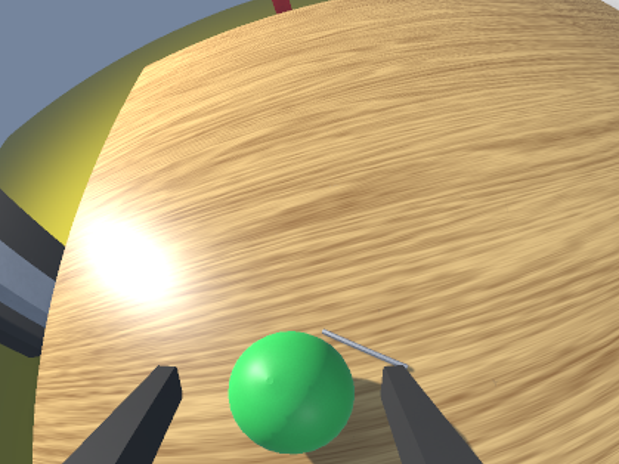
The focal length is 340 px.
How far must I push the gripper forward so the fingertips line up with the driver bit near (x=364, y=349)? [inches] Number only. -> 3.0
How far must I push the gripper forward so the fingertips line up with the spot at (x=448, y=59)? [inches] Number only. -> 11.9
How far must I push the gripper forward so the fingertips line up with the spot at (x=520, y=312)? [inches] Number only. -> 2.6
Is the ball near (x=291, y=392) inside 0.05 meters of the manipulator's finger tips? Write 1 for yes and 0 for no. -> 1
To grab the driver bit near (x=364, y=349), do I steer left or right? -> right
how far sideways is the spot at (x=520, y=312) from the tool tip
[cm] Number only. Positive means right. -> +15.2
